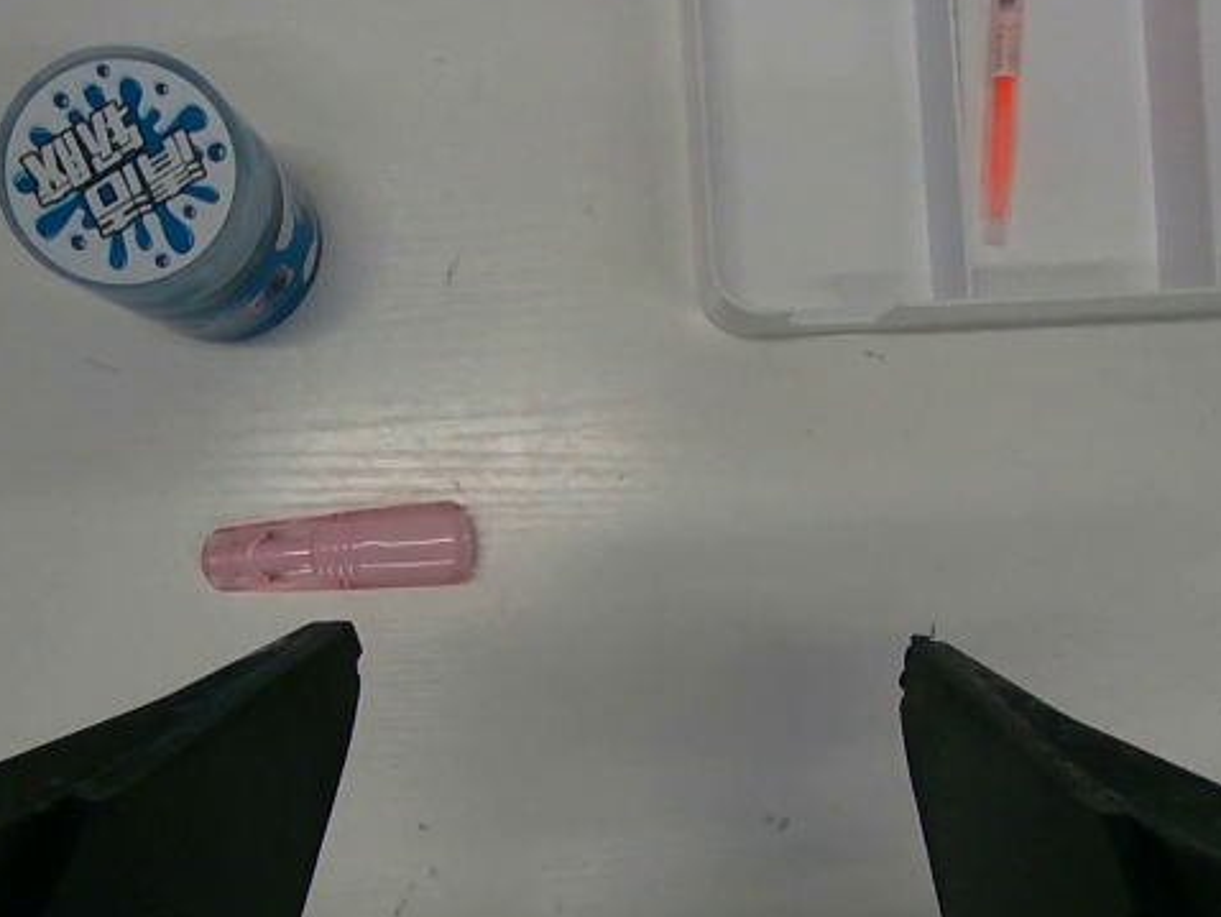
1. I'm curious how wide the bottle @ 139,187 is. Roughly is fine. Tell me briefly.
It measures about 2 inches.
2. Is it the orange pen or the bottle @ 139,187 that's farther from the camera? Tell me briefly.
Looks like the orange pen.
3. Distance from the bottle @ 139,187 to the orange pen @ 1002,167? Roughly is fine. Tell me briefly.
Just about 10 inches.
